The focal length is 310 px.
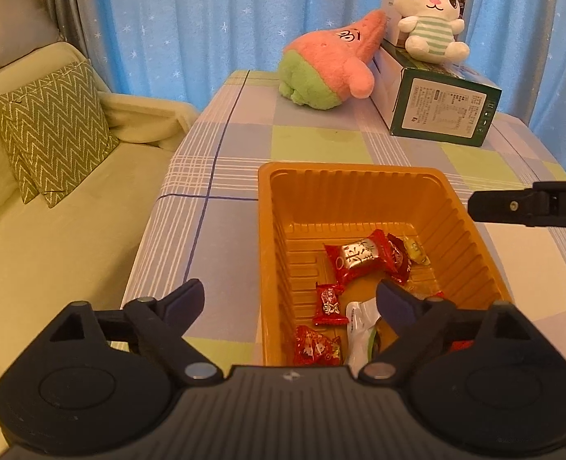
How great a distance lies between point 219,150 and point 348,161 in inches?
7.27

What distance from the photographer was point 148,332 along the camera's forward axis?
77 millimetres

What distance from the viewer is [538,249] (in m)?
0.325

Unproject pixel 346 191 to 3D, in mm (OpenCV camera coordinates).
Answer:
(68, -40, 318)

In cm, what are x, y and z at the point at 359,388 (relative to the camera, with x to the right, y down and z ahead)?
(1.6, 3.3, 5.6)

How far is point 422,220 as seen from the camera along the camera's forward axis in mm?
333

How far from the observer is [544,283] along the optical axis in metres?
0.288

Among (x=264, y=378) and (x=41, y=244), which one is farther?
(x=41, y=244)

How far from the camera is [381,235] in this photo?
0.934 ft

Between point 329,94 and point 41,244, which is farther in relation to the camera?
point 41,244

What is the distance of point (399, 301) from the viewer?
4.58 inches

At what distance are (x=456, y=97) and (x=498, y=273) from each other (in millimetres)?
336

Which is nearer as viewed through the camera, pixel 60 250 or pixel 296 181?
pixel 296 181

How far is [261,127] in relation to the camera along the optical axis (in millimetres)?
467

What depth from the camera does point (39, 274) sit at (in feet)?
2.023

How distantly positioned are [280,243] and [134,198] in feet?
2.313

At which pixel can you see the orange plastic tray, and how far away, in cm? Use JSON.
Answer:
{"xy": [267, 236], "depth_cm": 24.4}

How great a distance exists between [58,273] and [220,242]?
0.613 meters
